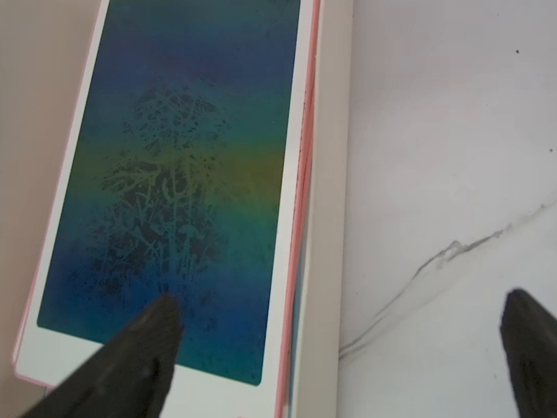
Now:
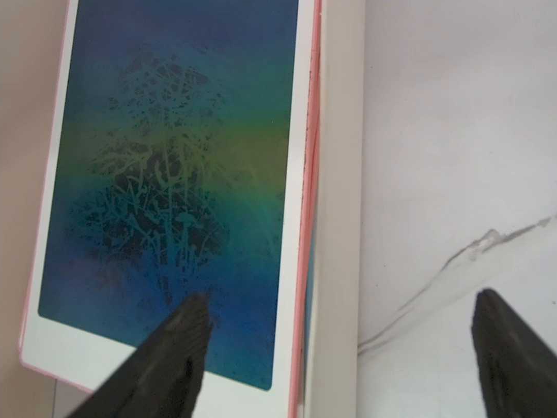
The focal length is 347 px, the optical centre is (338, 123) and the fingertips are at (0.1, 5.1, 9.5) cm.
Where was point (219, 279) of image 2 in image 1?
[216, 284]
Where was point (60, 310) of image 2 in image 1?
[59, 320]
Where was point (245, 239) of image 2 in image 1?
[242, 247]
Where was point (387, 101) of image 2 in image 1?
[368, 130]
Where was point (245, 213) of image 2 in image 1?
[243, 224]
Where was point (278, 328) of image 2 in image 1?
[269, 327]
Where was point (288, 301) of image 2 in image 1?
[278, 303]
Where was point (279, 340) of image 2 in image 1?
[269, 338]
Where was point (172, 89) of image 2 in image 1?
[182, 116]
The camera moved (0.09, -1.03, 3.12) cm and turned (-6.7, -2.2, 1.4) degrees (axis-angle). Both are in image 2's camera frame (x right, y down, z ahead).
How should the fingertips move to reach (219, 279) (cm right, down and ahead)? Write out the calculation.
In image 1: (216, 284)
Lens distortion: small
Corrected for the turn = (216, 284) rotated by (6.7, 2.2, -1.4) degrees = (239, 238)
Parallax in y = 238 - 279 = -41 px
Pixels from centre = 238 - 123 = 115 px
Depth = (focal length * move down - pixels from centre * move ahead) / parallax = (347 * (-1.03) - 115 * 3.12) / (-41) = (-357.41 - 358.8) / (-41) = -716.21 / (-41) = 17.5 cm
Right of the camera ≈ -6.0 cm
Down from the camera ≈ 7.4 cm
Offset = (right, down, depth) - fingertips = (-6.0, 7.4, 17.5) - (0.1, 5.1, 9.5) = (-6.1, 2.3, 8.0) cm
Between the fingers? no
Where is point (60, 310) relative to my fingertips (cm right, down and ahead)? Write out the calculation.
In image 1: (59, 320)
Lens distortion: small
Corrected for the turn = (59, 320) rotated by (6.7, 2.2, -1.4) degrees = (99, 271)
Parallax in x = 99 - 60 = 39 px
Pixels from centre = 99 - 338 = -239 px
Depth = (focal length * move right - pixels from centre * move ahead) / parallax = (347 * 0.09 - (-239) * 3.12) / 39 = (31.23 - (-745.68)) / 39 = 776.91 / 39 = 19.9 cm
Right of the camera ≈ -15.9 cm
Down from the camera ≈ 10.1 cm
Offset = (right, down, depth) - fingertips = (-15.9, 10.1, 19.9) - (0.1, 5.1, 9.5) = (-16.0, 5.0, 10.4) cm
Between the fingers? no
